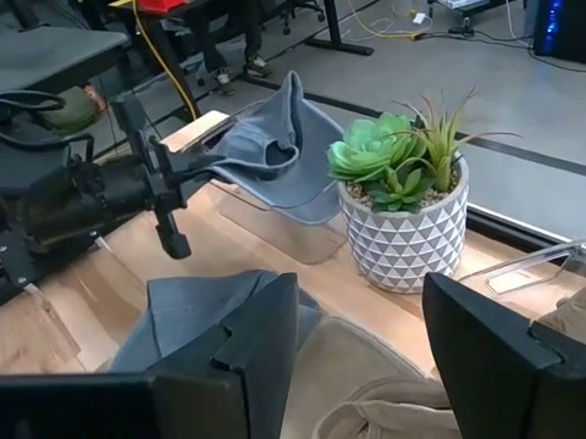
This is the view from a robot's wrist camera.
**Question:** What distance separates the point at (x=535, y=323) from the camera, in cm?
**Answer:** roughly 7.0 cm

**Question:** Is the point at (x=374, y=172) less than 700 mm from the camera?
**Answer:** yes

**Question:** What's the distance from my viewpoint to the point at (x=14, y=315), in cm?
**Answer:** roughly 57.1 cm

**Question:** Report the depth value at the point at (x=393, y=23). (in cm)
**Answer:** roughly 332.5 cm

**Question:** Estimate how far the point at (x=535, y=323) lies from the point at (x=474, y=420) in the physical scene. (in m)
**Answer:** roughly 0.023 m

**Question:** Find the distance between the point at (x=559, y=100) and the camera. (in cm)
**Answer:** roughly 197.2 cm

